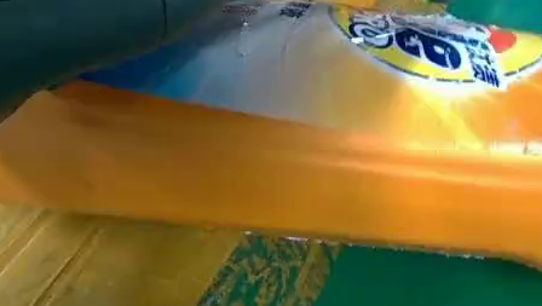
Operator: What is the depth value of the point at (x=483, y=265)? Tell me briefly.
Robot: 17.1 cm, roughly.
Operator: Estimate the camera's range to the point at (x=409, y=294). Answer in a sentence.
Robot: It's about 16.8 cm away.
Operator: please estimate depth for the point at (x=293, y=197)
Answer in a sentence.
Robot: The point at (x=293, y=197) sits about 13.6 cm away.
